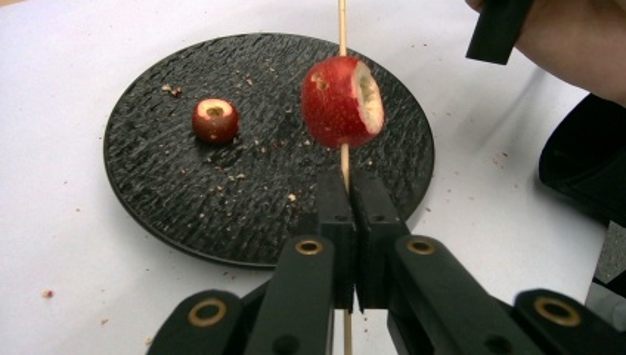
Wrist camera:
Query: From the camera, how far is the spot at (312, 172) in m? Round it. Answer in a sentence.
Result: The z-distance from the camera to the spot at (312, 172) is 0.20 m.
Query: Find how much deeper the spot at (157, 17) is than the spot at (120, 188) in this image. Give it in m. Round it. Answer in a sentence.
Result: Measured from the camera, the spot at (157, 17) sits behind the spot at (120, 188) by 0.15 m.
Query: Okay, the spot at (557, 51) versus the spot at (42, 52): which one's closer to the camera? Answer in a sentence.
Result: Weighing the spot at (557, 51) against the spot at (42, 52) for camera distance, the nearer is the spot at (557, 51).
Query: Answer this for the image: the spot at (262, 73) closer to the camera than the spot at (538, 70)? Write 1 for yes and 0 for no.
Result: 1
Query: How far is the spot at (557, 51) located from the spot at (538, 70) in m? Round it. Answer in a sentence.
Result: The spot at (557, 51) and the spot at (538, 70) sit about 0.18 m from each other.
